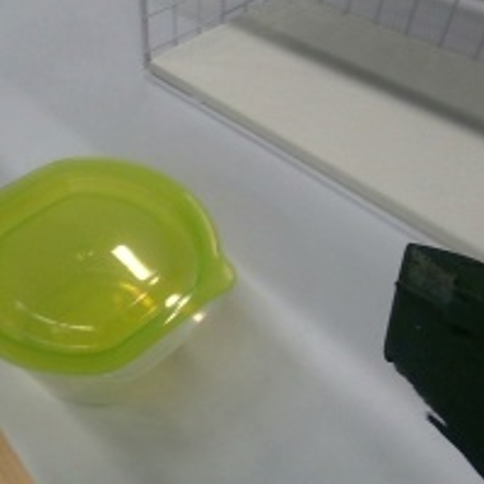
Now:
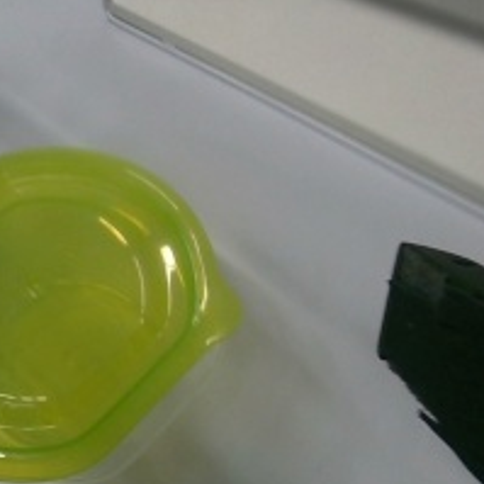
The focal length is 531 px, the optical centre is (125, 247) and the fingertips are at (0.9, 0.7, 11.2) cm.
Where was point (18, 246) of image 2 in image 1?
[70, 227]
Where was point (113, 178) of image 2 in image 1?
[149, 184]
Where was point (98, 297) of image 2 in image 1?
[124, 270]
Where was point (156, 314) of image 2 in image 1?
[166, 284]
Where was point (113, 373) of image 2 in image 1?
[123, 321]
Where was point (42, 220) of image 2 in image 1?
[90, 210]
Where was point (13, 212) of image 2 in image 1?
[68, 202]
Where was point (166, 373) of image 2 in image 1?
[166, 320]
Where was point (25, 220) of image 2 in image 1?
[77, 209]
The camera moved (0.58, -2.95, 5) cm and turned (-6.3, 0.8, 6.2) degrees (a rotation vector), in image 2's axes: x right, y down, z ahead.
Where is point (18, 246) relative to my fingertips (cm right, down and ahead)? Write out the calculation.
In image 1: (70, 227)
Lens distortion: small
Corrected for the turn = (70, 227) rotated by (6.3, -0.8, -6.2) degrees = (57, 175)
Disparity in y = 175 - 246 = -71 px
Pixels from centre = 175 - 247 = -72 px
Depth = (focal length * move down - pixels from centre * move ahead) / disparity = (531 * (-2.95) - (-72) * 5) / (-71) = (-1566.45 - (-360)) / (-71) = -1206.45 / (-71) = 17.0 cm
Right of the camera = (x - centre x) * depth / focal length = (18 - 125) * 17.0 / 531 = -3.4 cm
Down from the camera = (y - centre y) * depth / focal length = (246 - 247) * 17.0 / 531 = 0.0 cm
From the fingertips = (right, down, depth) - fingertips = (-3.4, 0.0, 17.0) - (0.9, 0.7, 11.2) = (-4.3, -0.7, 5.8) cm
Would closing now pinch that exact spot? no
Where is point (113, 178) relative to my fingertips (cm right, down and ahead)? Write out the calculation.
In image 1: (149, 184)
Lens distortion: small
Corrected for the turn = (149, 184) rotated by (6.3, -0.8, -6.2) degrees = (132, 122)
Disparity in y = 122 - 178 = -56 px
Pixels from centre = 122 - 247 = -125 px
Depth = (focal length * move down - pixels from centre * move ahead) / disparity = (531 * (-2.95) - (-125) * 5) / (-56) = (-1566.45 - (-625)) / (-56) = -941.45 / (-56) = 16.8 cm
Right of the camera = (x - centre x) * depth / focal length = (113 - 125) * 16.8 / 531 = -0.4 cm
Down from the camera = (y - centre y) * depth / focal length = (178 - 247) * 16.8 / 531 = -2.2 cm
From the fingertips = (right, down, depth) - fingertips = (-0.4, -2.2, 16.8) - (0.9, 0.7, 11.2) = (-1.3, -2.9, 5.6) cm
Would closing now pinch that exact spot? no
